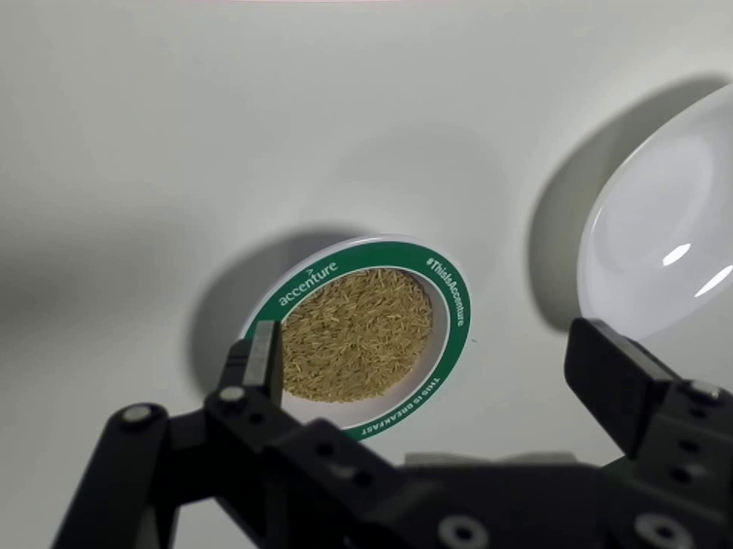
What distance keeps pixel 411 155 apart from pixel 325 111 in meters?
0.066

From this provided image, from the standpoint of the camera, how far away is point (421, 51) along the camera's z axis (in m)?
0.300

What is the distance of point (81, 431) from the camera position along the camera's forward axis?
329 mm

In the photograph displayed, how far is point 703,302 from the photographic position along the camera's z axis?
495 mm

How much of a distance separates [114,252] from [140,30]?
11.7 centimetres

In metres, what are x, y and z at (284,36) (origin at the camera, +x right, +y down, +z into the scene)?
(-0.042, -0.122, 0.264)

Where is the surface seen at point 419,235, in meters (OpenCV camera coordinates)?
(0.036, -0.027, 0.366)

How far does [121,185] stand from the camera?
0.265 meters

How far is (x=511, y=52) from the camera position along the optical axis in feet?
1.066

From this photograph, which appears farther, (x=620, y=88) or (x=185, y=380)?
(x=620, y=88)

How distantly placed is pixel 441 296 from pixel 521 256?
0.377 ft

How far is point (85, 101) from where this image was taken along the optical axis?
9.42 inches

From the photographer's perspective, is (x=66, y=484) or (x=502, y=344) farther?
(x=502, y=344)

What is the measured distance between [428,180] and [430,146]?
2.3 cm

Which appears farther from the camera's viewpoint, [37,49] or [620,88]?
[620,88]

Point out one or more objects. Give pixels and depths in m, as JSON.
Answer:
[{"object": "plate", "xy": [686, 199], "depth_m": 0.460}]

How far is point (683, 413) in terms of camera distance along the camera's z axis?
0.371 ft

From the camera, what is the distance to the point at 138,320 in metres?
0.307
